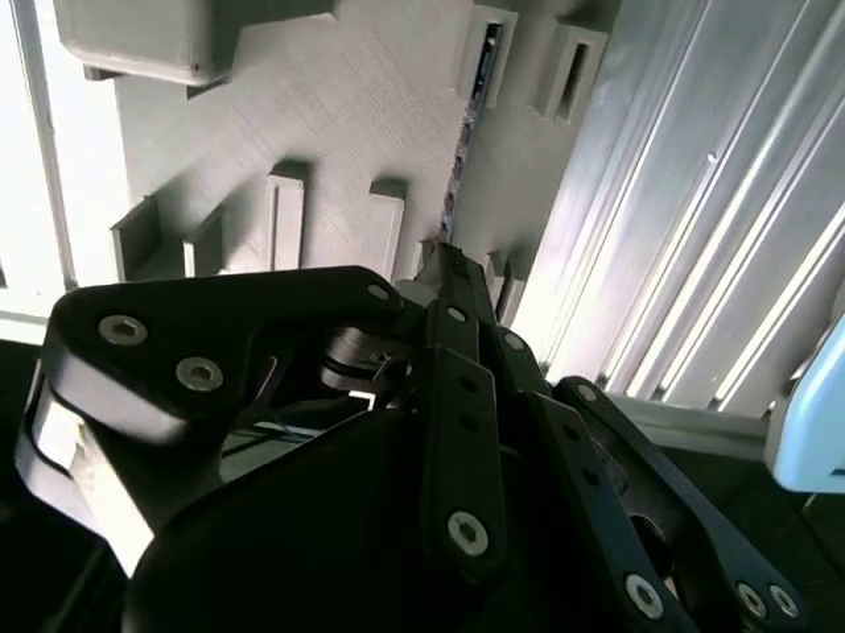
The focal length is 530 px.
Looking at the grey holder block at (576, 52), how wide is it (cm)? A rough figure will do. 2cm.
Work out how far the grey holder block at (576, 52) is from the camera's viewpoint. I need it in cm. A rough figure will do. 21cm.
